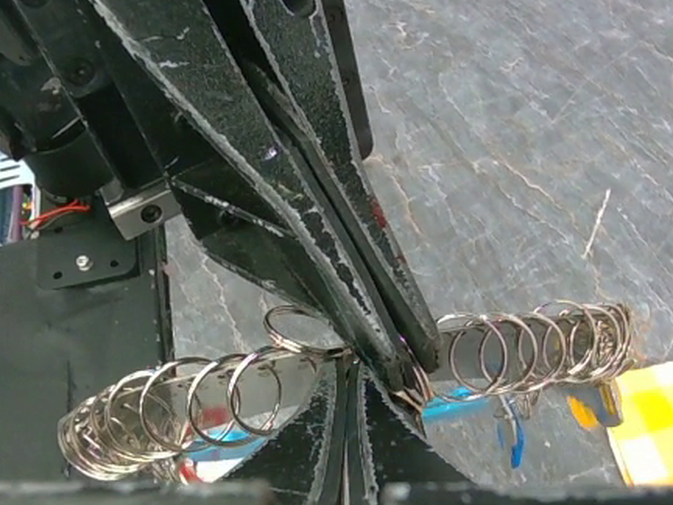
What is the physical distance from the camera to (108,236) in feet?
1.467

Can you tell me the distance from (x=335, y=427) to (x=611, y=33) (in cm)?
55.2

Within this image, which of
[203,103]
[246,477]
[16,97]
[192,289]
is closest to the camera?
[246,477]

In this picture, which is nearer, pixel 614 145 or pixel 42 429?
pixel 42 429

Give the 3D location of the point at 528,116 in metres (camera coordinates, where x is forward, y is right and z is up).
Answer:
(0.497, 0.157, 0.110)

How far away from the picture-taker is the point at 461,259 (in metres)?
0.428

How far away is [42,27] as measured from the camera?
5.25 inches

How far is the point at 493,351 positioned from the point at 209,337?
11.42 inches

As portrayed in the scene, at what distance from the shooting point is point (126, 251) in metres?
0.439

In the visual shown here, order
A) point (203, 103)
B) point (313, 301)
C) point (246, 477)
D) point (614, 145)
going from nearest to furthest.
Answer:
1. point (246, 477)
2. point (203, 103)
3. point (313, 301)
4. point (614, 145)

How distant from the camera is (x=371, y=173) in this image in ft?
1.556

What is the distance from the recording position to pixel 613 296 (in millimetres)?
403

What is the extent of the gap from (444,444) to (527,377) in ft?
0.751

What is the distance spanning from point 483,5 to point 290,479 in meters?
0.576

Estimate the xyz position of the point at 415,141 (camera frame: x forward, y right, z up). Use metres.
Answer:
(0.489, 0.063, 0.088)

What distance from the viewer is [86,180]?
1.479ft

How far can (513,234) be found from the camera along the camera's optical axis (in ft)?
1.431

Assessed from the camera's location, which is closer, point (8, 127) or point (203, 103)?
point (203, 103)

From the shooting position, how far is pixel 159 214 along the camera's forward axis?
0.178 m

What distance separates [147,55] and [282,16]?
28 millimetres

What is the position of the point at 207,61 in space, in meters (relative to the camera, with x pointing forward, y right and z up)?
(0.121, -0.025, 0.037)

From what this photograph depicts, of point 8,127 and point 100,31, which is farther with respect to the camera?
point 8,127

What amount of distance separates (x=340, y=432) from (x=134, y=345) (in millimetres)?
337
